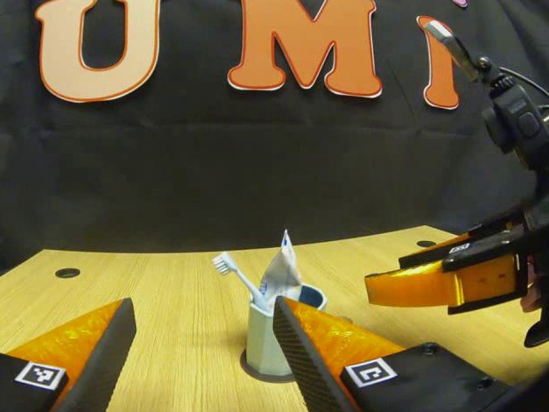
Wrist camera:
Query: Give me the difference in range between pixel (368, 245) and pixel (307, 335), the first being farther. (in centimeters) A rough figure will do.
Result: Close to 61 cm.
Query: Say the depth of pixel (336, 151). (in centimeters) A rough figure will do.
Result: That's 69 cm.
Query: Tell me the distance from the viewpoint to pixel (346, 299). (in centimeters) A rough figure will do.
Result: 44 cm or so.
